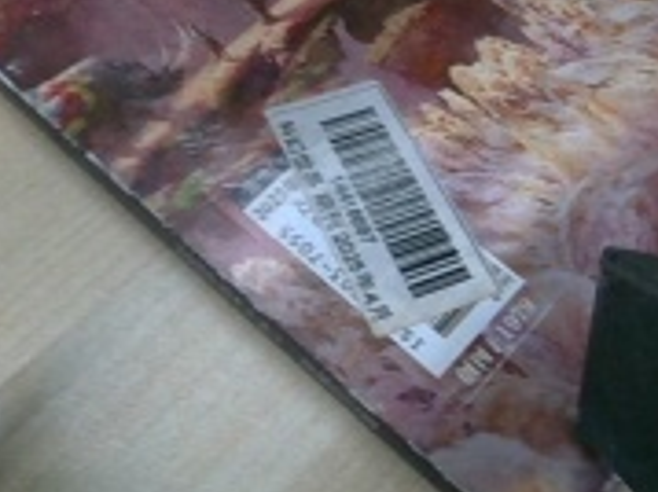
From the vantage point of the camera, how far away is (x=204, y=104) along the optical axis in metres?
0.12

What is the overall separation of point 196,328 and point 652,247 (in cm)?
6.6

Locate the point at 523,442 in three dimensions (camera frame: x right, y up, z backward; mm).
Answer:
(24, -25, -106)

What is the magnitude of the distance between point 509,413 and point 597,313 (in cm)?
2.2

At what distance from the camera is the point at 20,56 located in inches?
4.89

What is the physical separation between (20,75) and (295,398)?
67 millimetres

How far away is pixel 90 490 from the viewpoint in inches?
3.98

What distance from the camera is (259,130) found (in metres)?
0.12

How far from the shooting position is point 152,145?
0.392 ft

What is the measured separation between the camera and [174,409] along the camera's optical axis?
10.7 centimetres

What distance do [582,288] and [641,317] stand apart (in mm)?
32

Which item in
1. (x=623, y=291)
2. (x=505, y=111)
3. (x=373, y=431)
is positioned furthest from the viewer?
(x=505, y=111)

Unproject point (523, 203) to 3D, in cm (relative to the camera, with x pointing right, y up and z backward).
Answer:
(2.8, 0.6, -12.2)

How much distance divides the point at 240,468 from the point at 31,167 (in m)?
0.06

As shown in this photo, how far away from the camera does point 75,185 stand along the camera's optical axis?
0.12m

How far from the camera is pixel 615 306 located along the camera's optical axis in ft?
0.29

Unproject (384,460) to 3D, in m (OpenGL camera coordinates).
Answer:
(0.007, -0.028, -0.107)

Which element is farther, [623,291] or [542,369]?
[542,369]

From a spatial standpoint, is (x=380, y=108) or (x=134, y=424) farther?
(x=380, y=108)

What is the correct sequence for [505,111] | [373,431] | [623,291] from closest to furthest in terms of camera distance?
[623,291]
[373,431]
[505,111]

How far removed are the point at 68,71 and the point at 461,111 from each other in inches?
2.48

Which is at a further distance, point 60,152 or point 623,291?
point 60,152

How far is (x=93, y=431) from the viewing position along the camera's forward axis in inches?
4.12
